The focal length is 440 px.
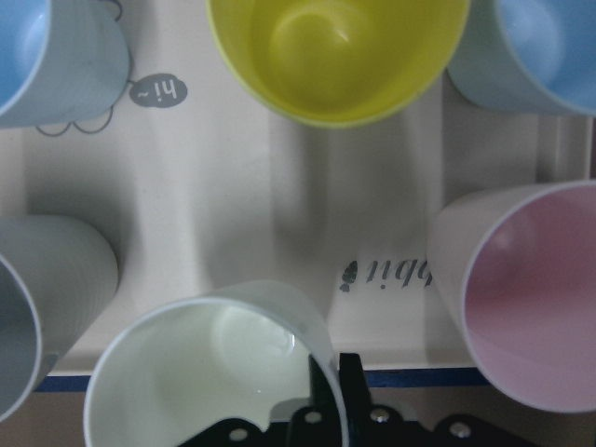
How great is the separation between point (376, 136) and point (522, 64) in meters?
0.089

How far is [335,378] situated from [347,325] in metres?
0.102

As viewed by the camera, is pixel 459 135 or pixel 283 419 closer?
pixel 283 419

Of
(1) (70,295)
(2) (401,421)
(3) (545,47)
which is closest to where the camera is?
(2) (401,421)

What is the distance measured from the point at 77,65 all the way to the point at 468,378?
0.738 ft

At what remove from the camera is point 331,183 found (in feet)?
0.695

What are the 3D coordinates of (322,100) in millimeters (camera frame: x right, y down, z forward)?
(8, -57, 202)

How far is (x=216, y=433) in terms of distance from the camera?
4.11 inches

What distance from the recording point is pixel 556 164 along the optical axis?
0.204 m

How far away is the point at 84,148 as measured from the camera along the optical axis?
21.3cm

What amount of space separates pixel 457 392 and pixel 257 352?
4.29 inches

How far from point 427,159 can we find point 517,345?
90mm

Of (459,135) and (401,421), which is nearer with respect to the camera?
(401,421)

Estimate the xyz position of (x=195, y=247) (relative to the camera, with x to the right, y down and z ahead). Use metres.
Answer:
(-0.056, 0.012, 0.221)

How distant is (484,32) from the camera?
0.437ft

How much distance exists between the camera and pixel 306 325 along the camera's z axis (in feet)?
0.490

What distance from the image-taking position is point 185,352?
183 mm

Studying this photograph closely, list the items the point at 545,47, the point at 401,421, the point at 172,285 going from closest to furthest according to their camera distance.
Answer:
the point at 401,421 → the point at 545,47 → the point at 172,285

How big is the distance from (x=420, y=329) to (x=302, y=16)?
6.37 inches

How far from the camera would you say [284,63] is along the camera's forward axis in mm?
201

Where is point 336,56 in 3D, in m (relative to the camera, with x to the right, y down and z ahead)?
(0.014, -0.076, 0.198)

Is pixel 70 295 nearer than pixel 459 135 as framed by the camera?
Yes

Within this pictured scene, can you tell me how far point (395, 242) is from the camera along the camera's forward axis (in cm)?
21.5
